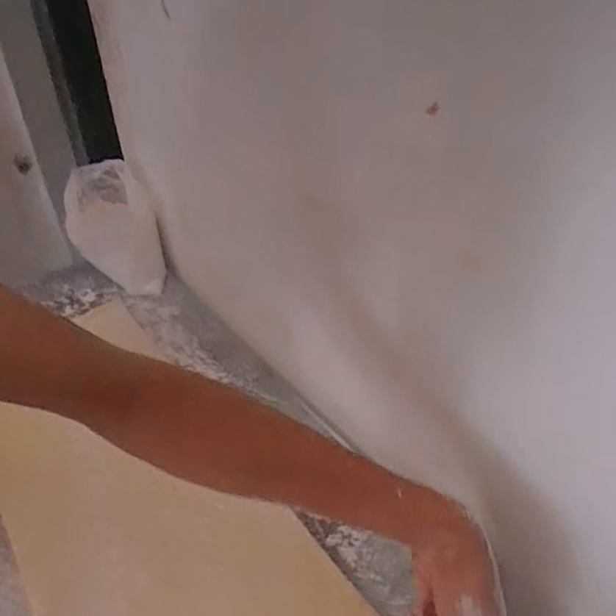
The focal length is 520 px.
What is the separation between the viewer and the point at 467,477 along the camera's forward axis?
1.531 ft

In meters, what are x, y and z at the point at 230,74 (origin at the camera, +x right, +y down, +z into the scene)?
(-0.068, -0.205, 0.460)

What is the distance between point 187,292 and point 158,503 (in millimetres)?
372

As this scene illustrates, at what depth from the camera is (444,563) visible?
346 millimetres

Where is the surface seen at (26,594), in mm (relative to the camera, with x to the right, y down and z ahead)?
(-248, 252, 461)

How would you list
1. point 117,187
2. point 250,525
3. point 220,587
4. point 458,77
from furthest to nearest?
point 117,187 → point 250,525 → point 220,587 → point 458,77

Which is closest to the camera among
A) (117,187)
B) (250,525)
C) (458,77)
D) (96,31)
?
(458,77)

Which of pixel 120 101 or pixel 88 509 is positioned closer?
pixel 88 509

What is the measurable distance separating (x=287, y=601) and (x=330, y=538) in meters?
0.08

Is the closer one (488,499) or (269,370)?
(488,499)

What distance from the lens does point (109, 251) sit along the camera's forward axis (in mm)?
823

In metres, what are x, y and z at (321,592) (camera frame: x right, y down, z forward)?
(0.012, 0.245, 0.450)

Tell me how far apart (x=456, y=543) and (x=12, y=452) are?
0.50m

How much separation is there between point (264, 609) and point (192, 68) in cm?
51.2

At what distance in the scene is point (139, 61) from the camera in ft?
2.09

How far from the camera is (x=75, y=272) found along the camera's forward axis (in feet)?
2.79

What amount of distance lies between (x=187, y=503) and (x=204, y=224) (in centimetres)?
36.3

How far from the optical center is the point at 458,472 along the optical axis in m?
0.47

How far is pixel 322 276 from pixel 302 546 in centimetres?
25.1

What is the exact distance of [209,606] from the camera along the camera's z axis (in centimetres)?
44.1

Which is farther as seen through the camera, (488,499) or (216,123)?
(216,123)

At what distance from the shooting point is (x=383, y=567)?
48.1 centimetres

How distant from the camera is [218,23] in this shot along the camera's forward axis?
1.425 ft
